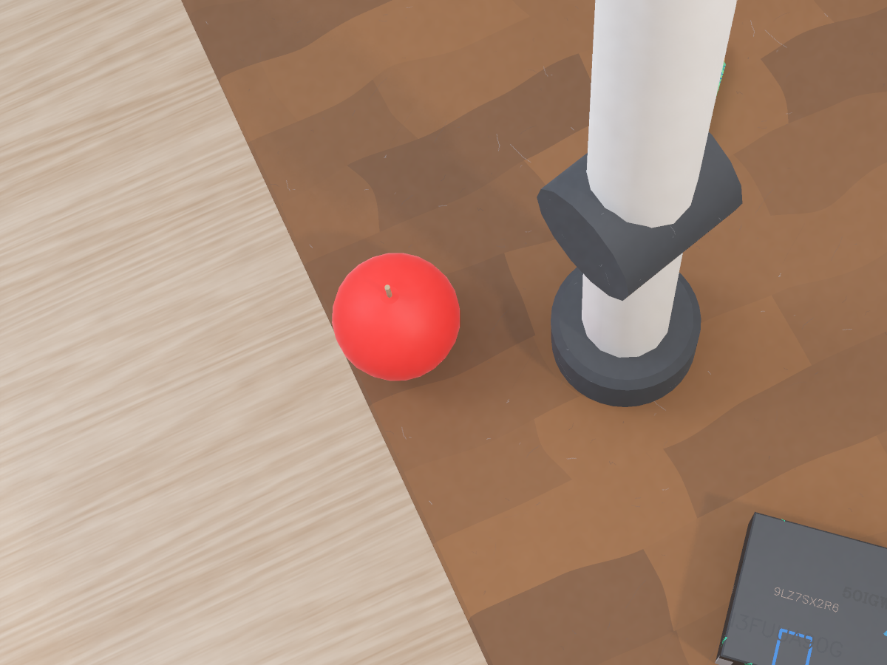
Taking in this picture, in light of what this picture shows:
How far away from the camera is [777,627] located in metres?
0.656

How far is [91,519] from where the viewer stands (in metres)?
1.418

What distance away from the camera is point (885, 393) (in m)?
0.717

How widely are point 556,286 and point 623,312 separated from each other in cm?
11.3

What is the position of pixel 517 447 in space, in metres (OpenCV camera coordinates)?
(0.037, 0.057, 0.722)

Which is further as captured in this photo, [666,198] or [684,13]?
[666,198]

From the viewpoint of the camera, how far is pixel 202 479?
4.669 ft

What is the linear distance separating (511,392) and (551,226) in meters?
0.156

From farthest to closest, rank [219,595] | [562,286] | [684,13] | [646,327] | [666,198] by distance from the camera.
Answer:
[219,595] > [562,286] > [646,327] > [666,198] > [684,13]

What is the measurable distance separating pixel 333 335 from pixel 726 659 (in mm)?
854

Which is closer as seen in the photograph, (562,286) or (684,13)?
(684,13)

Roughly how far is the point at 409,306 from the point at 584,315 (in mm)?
83

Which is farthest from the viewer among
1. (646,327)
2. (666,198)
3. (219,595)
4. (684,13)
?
(219,595)

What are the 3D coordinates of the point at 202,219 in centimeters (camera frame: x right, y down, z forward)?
(-25.3, -11.9, 152.2)

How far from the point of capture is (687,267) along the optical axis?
29.46 inches

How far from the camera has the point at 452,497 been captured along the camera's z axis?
0.716 m

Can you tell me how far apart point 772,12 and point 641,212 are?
0.998 feet

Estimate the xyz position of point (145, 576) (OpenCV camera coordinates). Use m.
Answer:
(-0.286, 0.235, 1.394)

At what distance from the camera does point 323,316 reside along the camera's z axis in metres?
1.473

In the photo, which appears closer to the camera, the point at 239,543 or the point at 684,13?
the point at 684,13

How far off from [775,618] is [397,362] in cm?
21.1

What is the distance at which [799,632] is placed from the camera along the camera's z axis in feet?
2.146

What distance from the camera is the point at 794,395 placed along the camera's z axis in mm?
720
